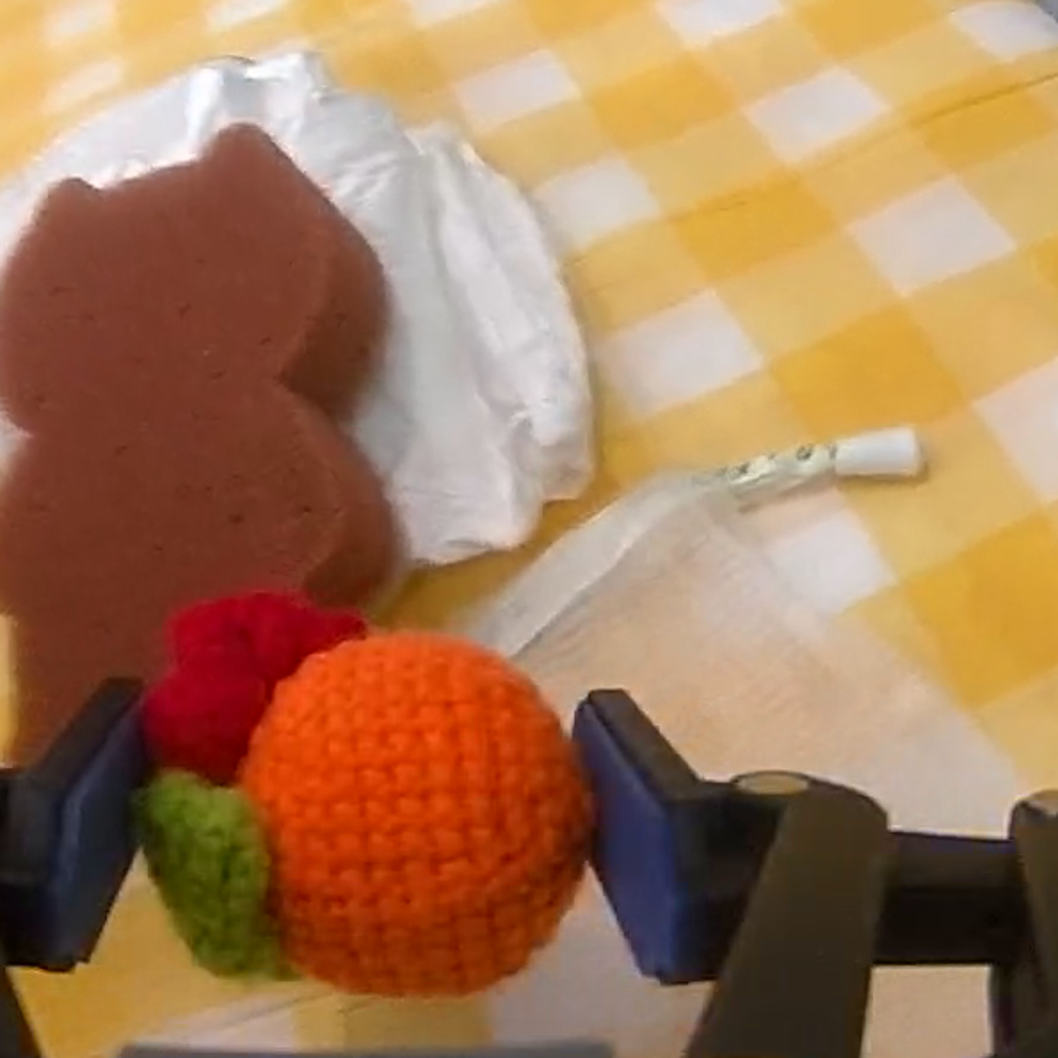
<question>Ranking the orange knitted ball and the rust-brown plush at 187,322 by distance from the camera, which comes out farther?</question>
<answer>the rust-brown plush</answer>
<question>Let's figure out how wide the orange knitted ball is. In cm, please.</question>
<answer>3.0 cm</answer>
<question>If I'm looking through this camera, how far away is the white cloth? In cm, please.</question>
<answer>25.0 cm</answer>
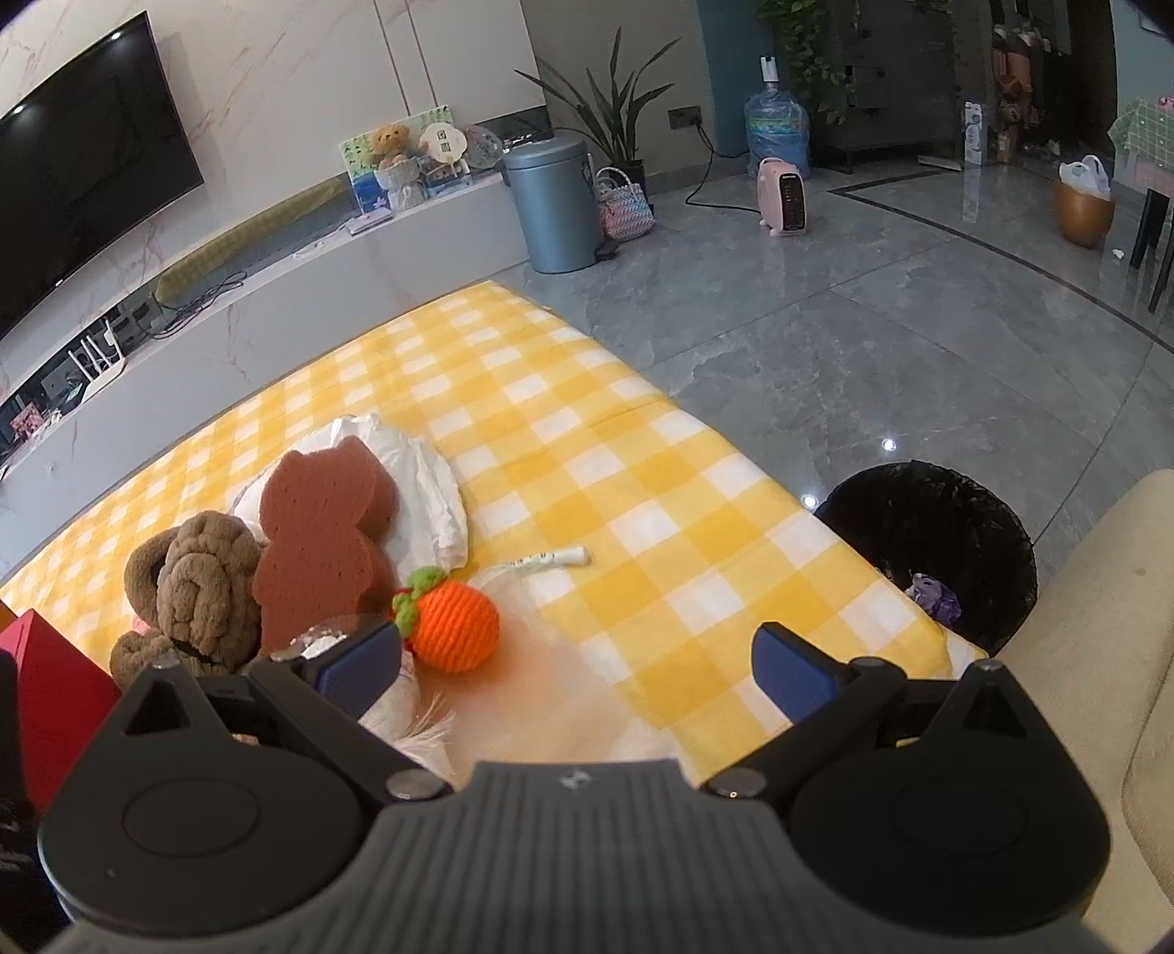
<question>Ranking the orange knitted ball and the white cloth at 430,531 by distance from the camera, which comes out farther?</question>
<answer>the white cloth</answer>
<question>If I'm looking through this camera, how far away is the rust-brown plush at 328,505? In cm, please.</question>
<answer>26.3 cm</answer>
